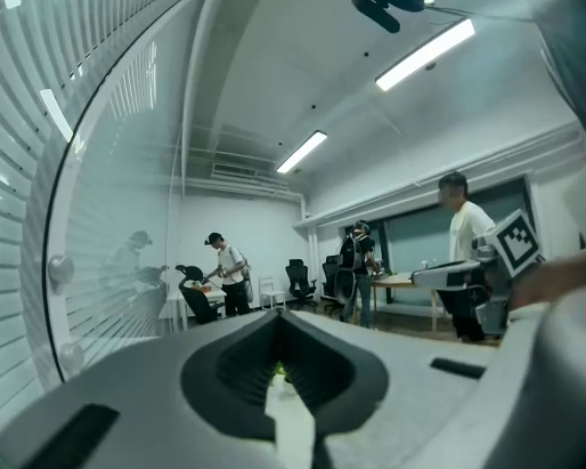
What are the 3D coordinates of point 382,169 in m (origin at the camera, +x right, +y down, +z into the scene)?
(1.558, -1.107, 2.686)

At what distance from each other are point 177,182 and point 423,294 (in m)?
3.931

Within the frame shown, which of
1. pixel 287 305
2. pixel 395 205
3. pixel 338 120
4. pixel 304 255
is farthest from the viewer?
pixel 304 255

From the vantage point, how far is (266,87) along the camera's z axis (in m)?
1.748

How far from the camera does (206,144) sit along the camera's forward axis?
2.592 meters

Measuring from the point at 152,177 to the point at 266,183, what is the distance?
10.092ft

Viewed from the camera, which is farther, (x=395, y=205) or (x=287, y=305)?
(x=287, y=305)

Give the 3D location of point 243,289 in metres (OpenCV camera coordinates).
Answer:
(-0.710, 0.800, 2.373)

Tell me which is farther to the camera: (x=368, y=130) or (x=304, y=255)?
(x=304, y=255)

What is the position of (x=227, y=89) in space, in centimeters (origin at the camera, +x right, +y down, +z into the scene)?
(-80.7, -182.6, 166.1)

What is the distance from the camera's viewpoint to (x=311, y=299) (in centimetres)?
393.8

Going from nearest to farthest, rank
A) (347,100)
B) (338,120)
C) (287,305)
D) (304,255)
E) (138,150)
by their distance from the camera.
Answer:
1. (138,150)
2. (347,100)
3. (338,120)
4. (287,305)
5. (304,255)

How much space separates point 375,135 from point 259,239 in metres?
3.076

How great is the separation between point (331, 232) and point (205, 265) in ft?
8.863

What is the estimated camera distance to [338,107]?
207.5 cm

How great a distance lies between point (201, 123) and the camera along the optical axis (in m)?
2.142

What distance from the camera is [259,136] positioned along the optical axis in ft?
8.789

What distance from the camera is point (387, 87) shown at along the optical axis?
4.345ft

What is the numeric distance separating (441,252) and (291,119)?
324.8 cm

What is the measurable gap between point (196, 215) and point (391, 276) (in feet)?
11.552

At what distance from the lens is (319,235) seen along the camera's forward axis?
410.3cm

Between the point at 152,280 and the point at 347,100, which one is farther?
the point at 347,100

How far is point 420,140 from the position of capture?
6.960ft
